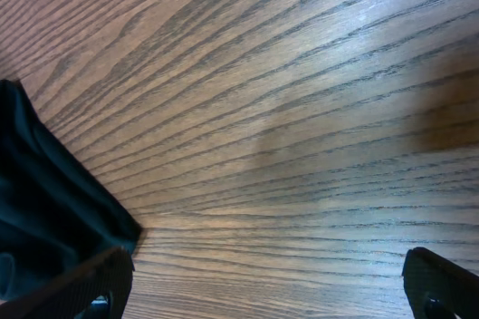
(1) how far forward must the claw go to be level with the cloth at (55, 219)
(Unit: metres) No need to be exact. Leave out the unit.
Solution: 0.12
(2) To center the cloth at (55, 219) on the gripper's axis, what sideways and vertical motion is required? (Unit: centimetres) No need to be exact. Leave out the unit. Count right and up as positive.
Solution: -18, -8
